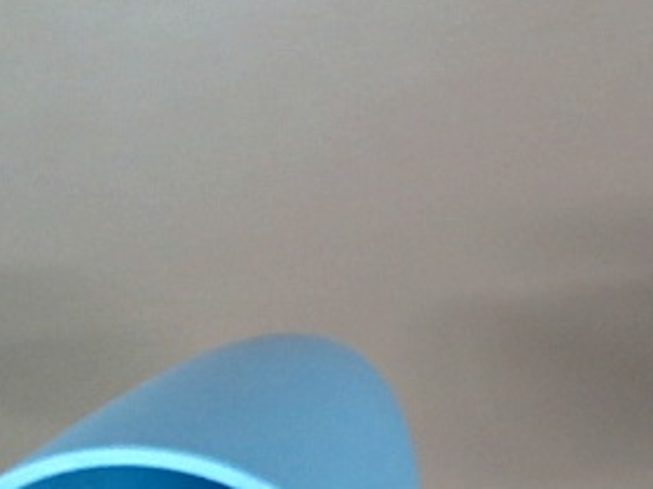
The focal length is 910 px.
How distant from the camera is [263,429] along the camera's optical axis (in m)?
0.149

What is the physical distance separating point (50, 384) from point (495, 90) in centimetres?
26.8

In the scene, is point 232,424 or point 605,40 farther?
point 605,40

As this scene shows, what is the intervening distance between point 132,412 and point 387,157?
282mm

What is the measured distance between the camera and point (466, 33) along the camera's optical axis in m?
0.403

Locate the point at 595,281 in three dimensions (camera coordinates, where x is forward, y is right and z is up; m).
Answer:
(0.414, 0.127, -0.018)

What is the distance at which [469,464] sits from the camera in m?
0.446

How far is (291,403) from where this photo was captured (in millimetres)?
164

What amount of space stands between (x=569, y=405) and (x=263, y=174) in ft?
0.605

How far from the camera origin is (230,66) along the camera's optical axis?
0.429 metres

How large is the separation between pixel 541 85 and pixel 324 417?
0.275 m

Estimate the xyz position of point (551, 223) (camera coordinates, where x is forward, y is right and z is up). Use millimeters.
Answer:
(412, 105, 10)

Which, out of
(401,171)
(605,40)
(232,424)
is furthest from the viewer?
(401,171)

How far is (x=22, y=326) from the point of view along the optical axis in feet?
1.569

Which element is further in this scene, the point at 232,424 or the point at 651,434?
the point at 651,434

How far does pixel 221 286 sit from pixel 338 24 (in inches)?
5.39

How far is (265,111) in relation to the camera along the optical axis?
430 mm

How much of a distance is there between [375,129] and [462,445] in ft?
0.528

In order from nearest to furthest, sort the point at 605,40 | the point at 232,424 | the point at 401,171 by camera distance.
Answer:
the point at 232,424, the point at 605,40, the point at 401,171

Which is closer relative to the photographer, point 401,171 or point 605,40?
point 605,40

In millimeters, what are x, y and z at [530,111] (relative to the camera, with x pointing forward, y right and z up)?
(404, 92, 60)

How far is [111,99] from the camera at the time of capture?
44.4 cm

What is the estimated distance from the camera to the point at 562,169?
0.406 metres
